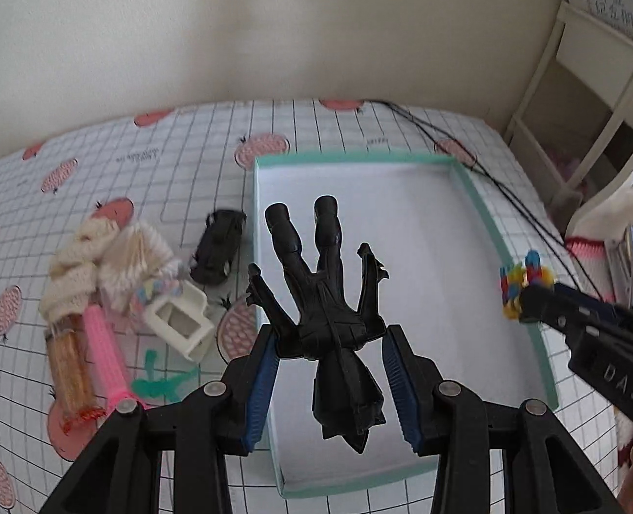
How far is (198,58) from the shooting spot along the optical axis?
36.6cm

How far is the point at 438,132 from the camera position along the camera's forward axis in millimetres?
388

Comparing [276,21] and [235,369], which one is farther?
[276,21]

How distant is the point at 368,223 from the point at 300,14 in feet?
1.018

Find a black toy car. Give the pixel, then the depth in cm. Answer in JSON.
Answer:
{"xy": [218, 244], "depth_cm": 25.1}

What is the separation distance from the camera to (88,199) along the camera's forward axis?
0.954 feet

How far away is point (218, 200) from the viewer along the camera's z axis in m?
0.294

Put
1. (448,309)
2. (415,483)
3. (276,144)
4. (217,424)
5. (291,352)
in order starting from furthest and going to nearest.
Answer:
(276,144)
(448,309)
(415,483)
(291,352)
(217,424)

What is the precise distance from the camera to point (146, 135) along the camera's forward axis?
0.355 m

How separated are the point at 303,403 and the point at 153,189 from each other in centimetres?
27.2

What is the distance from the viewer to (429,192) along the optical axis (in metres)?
0.315

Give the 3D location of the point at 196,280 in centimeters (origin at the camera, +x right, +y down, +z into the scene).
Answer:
(-10.2, 2.0, 24.0)

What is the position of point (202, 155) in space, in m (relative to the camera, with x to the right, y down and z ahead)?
(-0.137, -0.121, 0.328)

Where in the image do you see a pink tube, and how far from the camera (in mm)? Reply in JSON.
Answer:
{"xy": [104, 359], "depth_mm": 186}

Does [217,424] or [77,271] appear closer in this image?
[217,424]

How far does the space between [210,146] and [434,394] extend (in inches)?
14.09

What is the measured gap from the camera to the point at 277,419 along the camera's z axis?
18.7 centimetres

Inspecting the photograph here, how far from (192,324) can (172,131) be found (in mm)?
288

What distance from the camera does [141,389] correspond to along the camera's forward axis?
0.605ft
